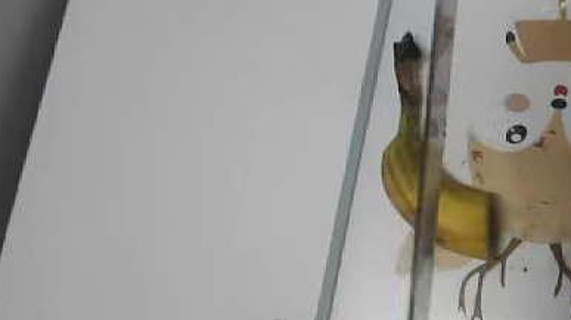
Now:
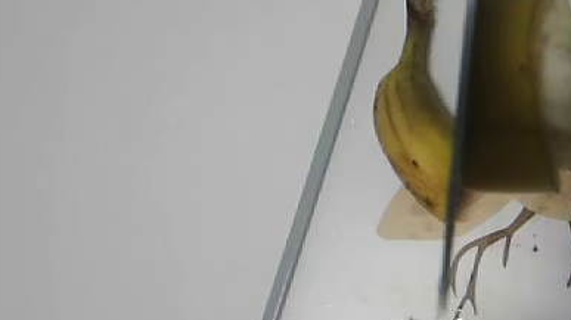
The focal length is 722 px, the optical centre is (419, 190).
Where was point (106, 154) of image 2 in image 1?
[161, 231]
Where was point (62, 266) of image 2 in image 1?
out of view
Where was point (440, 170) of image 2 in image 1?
[442, 215]
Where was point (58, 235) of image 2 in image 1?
[127, 304]
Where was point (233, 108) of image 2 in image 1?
[265, 182]
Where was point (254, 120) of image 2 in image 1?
[283, 190]
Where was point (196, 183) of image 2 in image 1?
[240, 247]
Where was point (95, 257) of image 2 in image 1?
[161, 319]
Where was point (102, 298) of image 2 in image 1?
out of view
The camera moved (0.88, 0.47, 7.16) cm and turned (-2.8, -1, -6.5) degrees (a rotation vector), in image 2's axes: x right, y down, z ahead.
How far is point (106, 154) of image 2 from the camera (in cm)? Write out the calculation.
In image 1: (161, 231)
Lens distortion: small
Without the rotation = (161, 231) rotated by (2.8, 1, 6.5) degrees = (174, 167)
Parallax in x = 174 - 106 = 68 px
Pixels from centre = 174 - 419 = -245 px
Depth = (focal length × move right - pixels from centre × move ahead) / parallax = (722 × 0.88 - (-245) × 7.16) / 68 = (635.36 - (-1754.2)) / 68 = 2389.56 / 68 = 35.1 cm
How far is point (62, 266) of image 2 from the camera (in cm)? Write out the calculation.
In image 1: out of view, so can't triangulate
Estimated depth ≈ 35.2 cm
